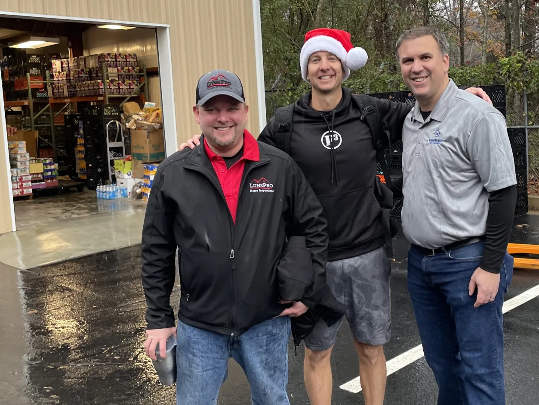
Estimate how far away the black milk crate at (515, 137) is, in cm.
1007.8
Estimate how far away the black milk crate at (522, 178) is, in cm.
998.4
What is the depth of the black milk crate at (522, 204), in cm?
995.3
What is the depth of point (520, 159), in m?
10.047
